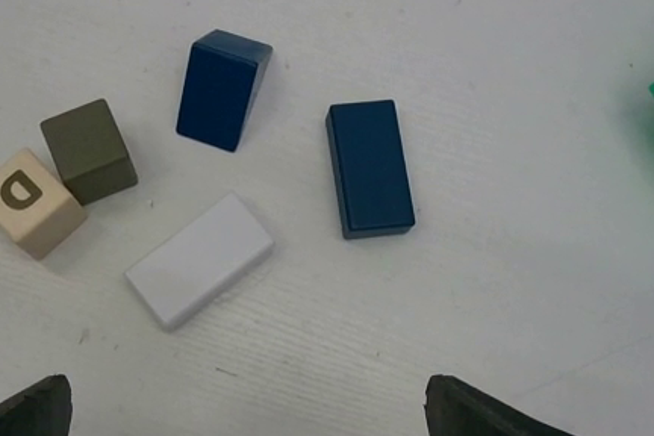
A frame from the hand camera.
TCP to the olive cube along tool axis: 12 cm
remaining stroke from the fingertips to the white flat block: 9 cm
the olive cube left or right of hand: left
